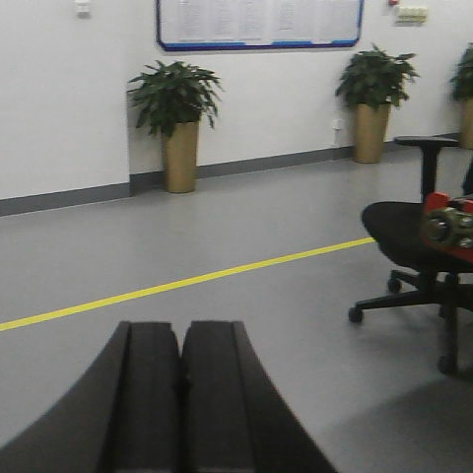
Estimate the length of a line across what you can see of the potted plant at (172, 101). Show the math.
Real size ≈ 71.2 cm
Edges: (163, 164), (178, 61)
Size in the image = sqrt((178 - 163)^2 + (164 - 61)^2) = 104 px
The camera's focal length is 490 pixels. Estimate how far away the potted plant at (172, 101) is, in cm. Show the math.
Depth = focal length * real size / size in the image = 490 * 71.2 / 104 = 335.5 cm
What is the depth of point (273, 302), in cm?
201.4
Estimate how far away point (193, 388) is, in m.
0.090
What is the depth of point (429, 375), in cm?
171.8
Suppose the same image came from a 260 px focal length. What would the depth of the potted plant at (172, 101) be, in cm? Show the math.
Depth = focal length * real size / size in the image = 260 * 71.2 / 104 = 178.0 cm
